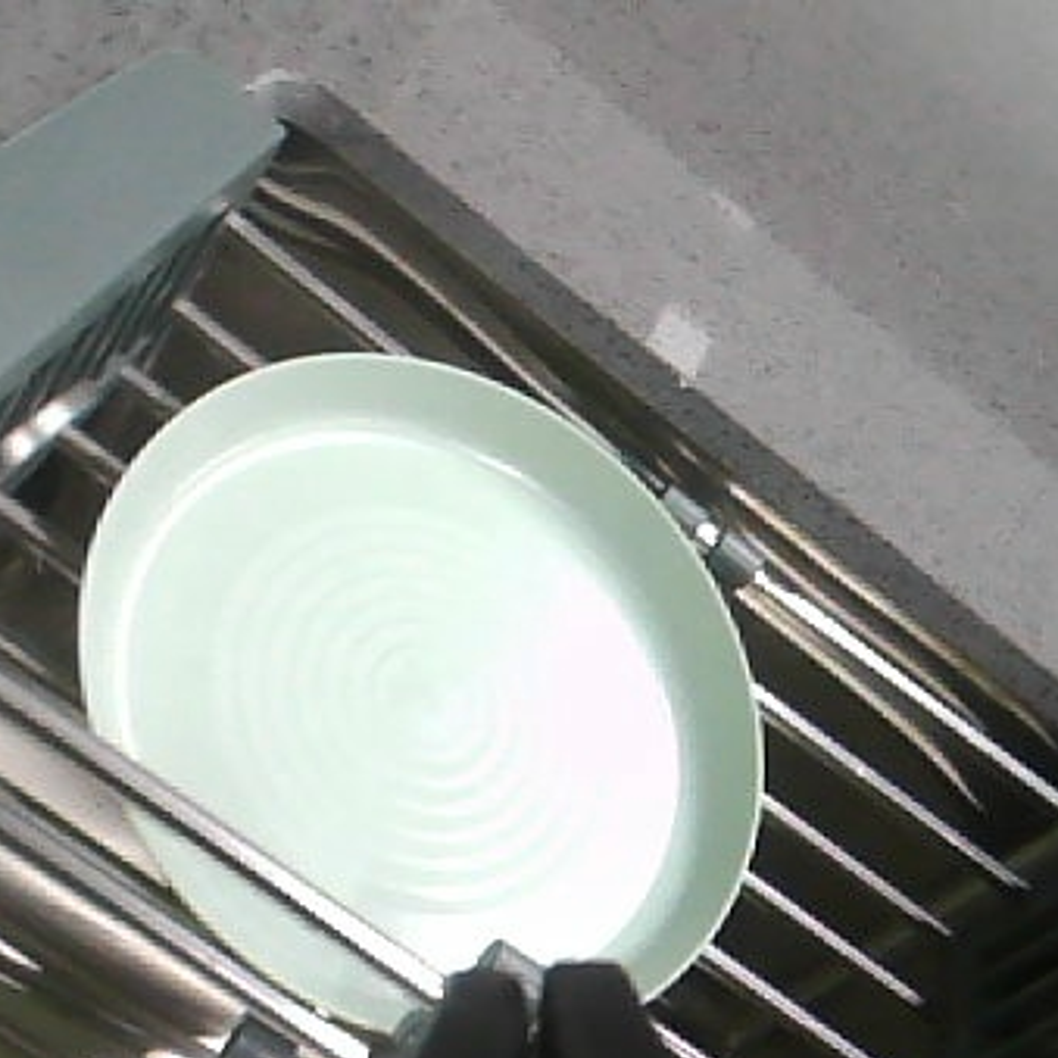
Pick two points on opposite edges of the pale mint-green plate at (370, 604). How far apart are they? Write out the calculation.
Actual span ≈ 18.4 cm
Edges: (144, 450), (745, 859)
Span in the image = √((745 - 144)² + (859 - 450)²) = 727 px
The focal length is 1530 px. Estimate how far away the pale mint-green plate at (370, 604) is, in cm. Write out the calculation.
Depth = focal length · actual span / span in the image = 1530 · 18.4 / 727 = 38.7 cm
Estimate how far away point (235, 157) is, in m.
0.398
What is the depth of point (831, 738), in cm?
47.9
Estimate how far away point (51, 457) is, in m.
0.413
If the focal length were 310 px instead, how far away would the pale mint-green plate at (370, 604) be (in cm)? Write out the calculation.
Depth = focal length · actual span / span in the image = 310 · 18.4 / 727 = 7.8 cm
